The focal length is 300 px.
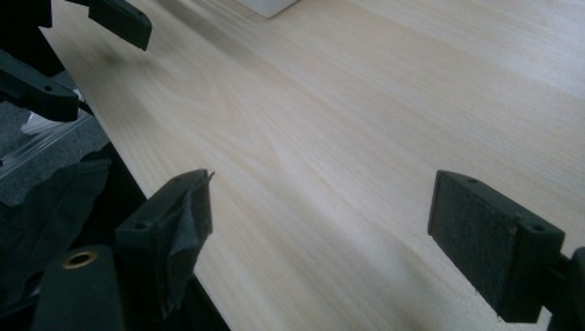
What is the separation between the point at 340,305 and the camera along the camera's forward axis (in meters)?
0.12

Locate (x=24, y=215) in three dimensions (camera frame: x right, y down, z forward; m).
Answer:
(-0.232, 0.044, 0.258)

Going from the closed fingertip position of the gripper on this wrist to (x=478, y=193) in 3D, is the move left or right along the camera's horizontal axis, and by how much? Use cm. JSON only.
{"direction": "right", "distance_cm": 3.9}

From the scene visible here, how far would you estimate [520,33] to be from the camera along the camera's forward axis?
174 mm

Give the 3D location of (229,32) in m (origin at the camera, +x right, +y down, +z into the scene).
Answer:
(-0.047, -0.101, 0.227)

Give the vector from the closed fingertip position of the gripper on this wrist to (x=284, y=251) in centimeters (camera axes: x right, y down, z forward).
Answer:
(-1.2, 3.2, 2.1)

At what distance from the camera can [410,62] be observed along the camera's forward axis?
0.18 meters

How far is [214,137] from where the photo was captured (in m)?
0.18

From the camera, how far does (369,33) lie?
0.648 ft

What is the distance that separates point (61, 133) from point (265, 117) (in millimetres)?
1260

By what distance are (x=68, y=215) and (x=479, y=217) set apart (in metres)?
0.29

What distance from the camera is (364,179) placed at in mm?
144

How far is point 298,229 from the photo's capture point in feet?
0.45

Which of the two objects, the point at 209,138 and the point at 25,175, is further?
the point at 25,175

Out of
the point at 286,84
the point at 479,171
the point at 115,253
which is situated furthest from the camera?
the point at 286,84

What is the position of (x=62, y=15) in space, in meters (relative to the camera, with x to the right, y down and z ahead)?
(-0.225, -0.147, 0.292)

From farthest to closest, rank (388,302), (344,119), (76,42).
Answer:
1. (76,42)
2. (344,119)
3. (388,302)

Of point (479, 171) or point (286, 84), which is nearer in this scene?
point (479, 171)

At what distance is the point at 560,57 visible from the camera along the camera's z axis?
0.525 ft

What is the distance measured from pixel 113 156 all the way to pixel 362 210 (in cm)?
24.5

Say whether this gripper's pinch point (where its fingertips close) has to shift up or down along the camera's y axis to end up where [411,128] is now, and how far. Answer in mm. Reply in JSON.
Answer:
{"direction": "up", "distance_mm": 25}

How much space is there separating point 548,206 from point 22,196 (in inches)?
52.20

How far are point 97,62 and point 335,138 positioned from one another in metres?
0.21

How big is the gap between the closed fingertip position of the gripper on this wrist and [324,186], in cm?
3.5

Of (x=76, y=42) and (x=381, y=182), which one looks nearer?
(x=381, y=182)

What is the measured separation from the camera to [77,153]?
1.04 metres

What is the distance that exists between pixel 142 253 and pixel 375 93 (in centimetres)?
14.6
